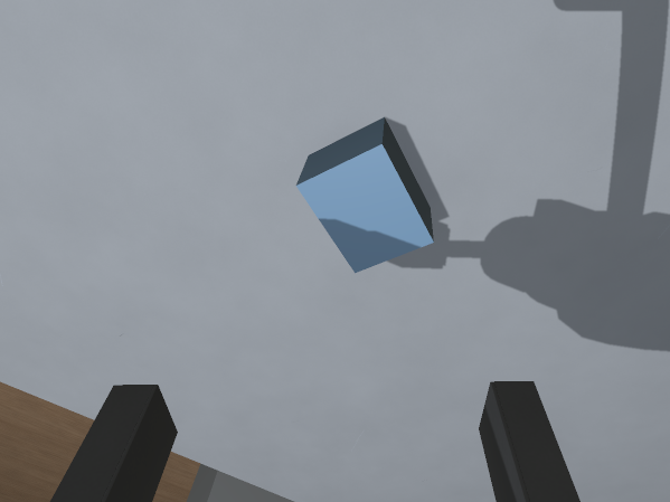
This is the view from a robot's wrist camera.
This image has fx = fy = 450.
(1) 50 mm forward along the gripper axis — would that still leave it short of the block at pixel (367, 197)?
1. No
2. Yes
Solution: 2. Yes
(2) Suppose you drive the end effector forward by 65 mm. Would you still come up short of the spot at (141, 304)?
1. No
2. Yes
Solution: 2. Yes
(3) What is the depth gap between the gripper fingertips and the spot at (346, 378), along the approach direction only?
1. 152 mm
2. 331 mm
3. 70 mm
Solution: 1. 152 mm
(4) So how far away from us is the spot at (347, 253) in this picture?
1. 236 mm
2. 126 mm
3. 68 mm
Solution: 1. 236 mm
